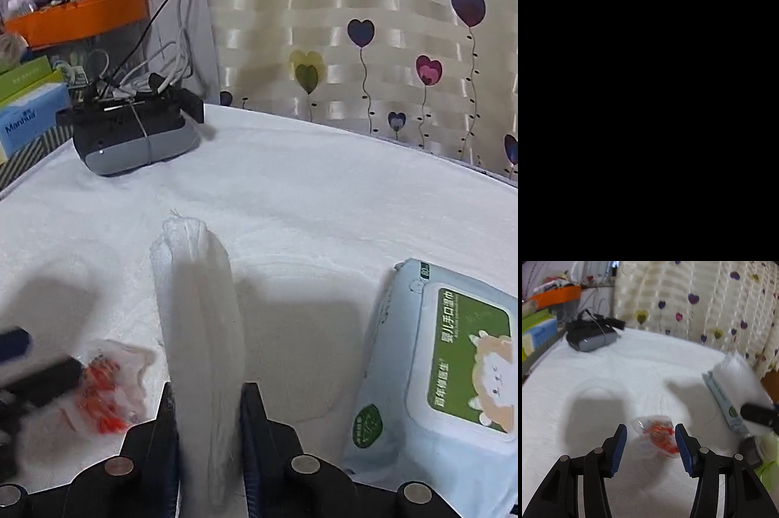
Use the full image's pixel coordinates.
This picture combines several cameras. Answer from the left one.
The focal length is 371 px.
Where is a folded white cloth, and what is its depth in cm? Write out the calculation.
Location: (200, 331)
Opposite edges: (170, 379), (245, 371)
Size in the image = √((245 − 170)² + (379 − 371)²) = 75 px
Real size ≈ 2.2 cm
Distance from the camera = focal length × real size / size in the image = 371 × 2.2 / 75 = 10.9 cm
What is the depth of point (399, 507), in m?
0.06
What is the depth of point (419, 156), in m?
0.36
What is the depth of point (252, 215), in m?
0.32
